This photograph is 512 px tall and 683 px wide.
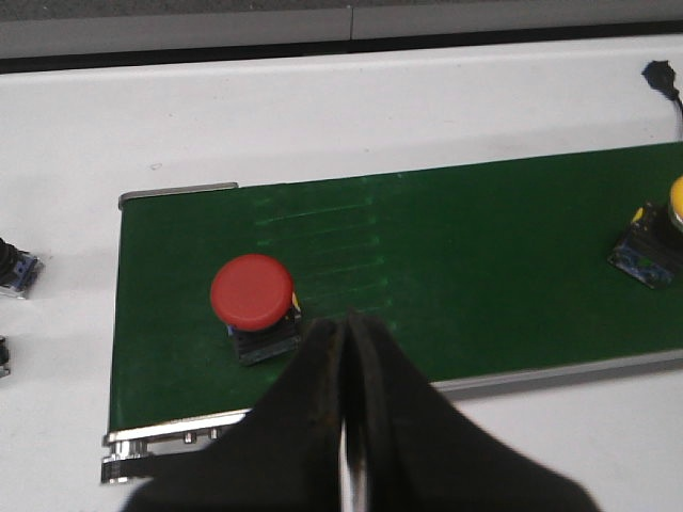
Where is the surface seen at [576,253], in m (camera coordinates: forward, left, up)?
(0.342, -0.152, -0.014)

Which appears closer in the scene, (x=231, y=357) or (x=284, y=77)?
(x=231, y=357)

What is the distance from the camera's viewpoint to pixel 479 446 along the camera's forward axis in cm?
6.8

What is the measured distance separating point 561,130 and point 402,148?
0.14 m

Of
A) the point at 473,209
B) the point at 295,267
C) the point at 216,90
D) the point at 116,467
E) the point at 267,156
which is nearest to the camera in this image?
the point at 116,467

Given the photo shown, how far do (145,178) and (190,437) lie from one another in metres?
0.23

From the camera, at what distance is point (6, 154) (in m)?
0.44

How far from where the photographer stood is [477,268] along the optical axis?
0.34 m

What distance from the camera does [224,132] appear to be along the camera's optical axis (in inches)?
18.12

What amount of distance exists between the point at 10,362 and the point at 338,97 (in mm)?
334

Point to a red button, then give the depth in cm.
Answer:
(253,302), 26.5 cm

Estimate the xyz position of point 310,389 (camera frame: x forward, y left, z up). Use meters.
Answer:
(0.085, 0.005, -0.026)

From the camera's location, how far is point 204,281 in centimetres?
32.6

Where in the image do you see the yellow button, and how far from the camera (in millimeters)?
[653, 244], 330 millimeters

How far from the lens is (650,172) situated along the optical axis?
0.37 m

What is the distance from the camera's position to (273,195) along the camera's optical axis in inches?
14.00

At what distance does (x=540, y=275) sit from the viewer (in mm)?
335

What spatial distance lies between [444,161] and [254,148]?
0.17 metres

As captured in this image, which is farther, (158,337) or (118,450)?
(158,337)
